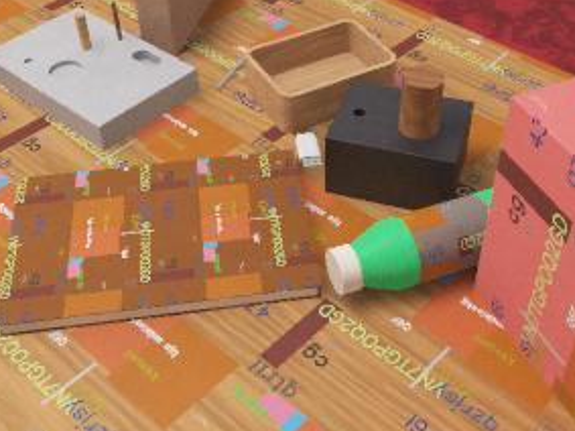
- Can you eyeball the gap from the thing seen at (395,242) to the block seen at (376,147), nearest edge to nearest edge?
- around 13 millimetres
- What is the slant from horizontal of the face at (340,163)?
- around 90 deg
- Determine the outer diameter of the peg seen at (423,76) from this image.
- around 28 millimetres
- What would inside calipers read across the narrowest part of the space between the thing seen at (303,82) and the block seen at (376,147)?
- around 24 millimetres
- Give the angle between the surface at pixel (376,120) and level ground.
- around 0 deg
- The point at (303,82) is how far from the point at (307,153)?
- around 100 millimetres
